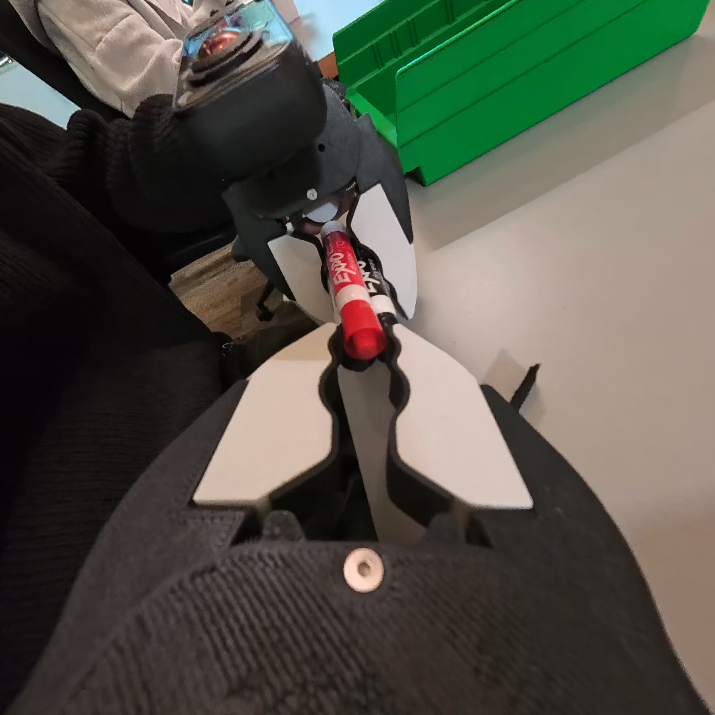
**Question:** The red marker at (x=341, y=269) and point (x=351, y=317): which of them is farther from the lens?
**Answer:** The red marker at (x=341, y=269)

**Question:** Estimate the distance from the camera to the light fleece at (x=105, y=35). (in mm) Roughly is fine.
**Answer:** About 675 millimeters

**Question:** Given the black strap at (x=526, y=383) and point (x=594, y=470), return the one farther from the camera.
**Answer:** The black strap at (x=526, y=383)

